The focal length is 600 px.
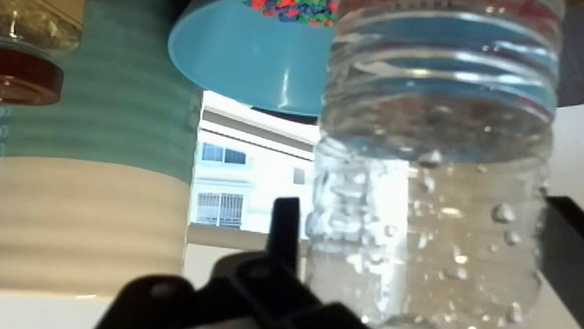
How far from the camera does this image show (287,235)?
0.450 feet

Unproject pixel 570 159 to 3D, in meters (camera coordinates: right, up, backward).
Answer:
(0.579, 0.010, -1.216)

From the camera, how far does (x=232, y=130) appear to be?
1142 mm

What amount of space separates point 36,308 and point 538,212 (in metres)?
0.786

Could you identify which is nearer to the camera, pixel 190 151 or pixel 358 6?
pixel 358 6

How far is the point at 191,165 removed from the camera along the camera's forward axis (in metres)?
0.347

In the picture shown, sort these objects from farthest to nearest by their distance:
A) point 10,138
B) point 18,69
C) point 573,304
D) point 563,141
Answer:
point 563,141 > point 10,138 > point 18,69 > point 573,304

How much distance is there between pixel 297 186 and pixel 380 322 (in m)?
1.315

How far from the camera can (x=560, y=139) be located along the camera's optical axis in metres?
1.236

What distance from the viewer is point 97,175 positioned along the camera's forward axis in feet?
0.978

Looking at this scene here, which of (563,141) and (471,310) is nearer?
(471,310)

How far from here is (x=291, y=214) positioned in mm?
147

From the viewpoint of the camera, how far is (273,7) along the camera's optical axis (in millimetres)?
327

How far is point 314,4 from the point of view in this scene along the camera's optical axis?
32.5 centimetres

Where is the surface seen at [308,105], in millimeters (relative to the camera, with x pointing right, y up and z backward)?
(10, 37, -367)

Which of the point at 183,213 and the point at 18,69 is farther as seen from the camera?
the point at 183,213

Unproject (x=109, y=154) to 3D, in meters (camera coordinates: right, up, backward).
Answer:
(-0.091, 0.005, -0.301)

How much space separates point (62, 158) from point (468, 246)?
215mm

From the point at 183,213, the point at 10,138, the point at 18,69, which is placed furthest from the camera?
the point at 183,213

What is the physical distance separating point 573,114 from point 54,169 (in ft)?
3.837

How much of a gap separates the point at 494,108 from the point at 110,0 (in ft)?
0.730

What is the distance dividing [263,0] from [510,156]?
207 millimetres

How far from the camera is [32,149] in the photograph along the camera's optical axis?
292 millimetres
